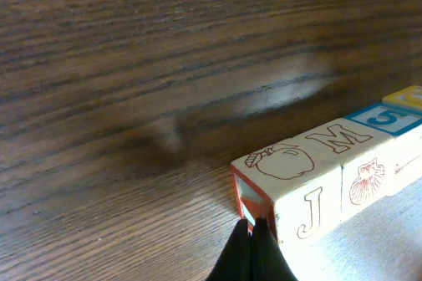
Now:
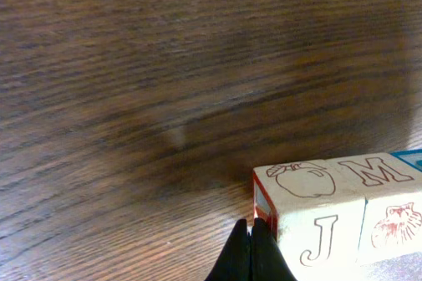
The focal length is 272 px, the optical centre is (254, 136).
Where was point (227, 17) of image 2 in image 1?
out of view
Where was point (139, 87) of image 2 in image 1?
[38, 63]
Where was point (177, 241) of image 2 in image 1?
[111, 236]
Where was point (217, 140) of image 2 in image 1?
[146, 123]
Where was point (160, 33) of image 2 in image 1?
out of view
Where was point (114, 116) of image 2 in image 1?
[8, 98]
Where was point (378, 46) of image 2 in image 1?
[326, 17]
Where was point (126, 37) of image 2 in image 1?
[9, 1]
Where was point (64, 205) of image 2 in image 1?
out of view
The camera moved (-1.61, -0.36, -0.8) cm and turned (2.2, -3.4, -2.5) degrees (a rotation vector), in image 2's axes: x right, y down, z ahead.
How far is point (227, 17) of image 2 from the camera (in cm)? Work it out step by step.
Match in image 1: out of view, so can't triangulate
Depth by eye ≈ 8.6 cm
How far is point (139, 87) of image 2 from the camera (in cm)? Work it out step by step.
Match in image 1: (38, 63)
Lens distortion: small
Corrected for the turn = (38, 63) rotated by (-2.2, 3.4, 2.5) degrees = (68, 68)
Shift in x = 68 - 139 = -71 px
Pixels from centre = 68 - 254 = -186 px
Depth = (focal length · move right - pixels from centre · move ahead) / shift = (272 · (-1.61) - (-186) · (-0.8)) / (-71) = (-437.92 - 148.8) / (-71) = -586.72 / (-71) = 8.3 cm
